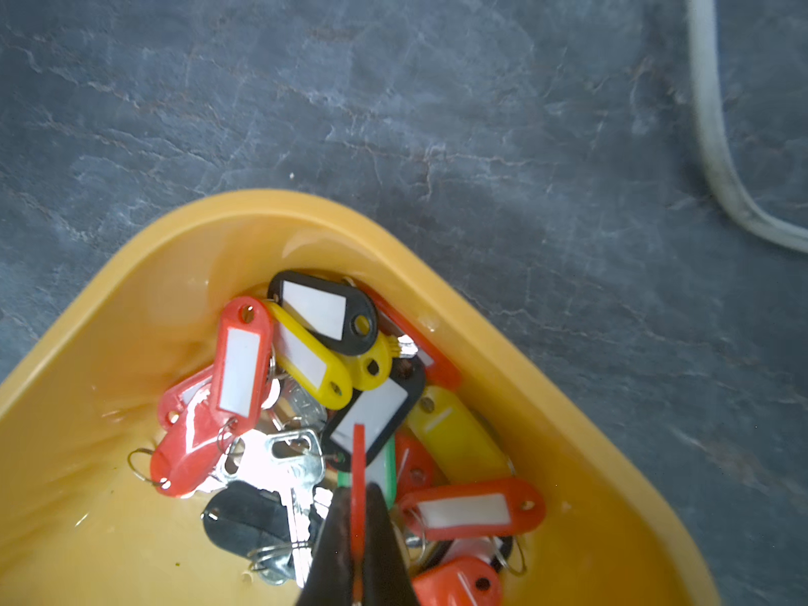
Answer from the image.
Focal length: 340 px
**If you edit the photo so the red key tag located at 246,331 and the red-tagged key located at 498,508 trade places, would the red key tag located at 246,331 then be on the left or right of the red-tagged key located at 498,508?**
Right.

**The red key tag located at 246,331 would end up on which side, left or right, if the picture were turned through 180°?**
Right.

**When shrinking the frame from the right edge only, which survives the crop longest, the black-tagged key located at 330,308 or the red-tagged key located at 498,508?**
The black-tagged key.

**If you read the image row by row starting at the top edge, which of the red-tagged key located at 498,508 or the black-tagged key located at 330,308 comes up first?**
The black-tagged key.

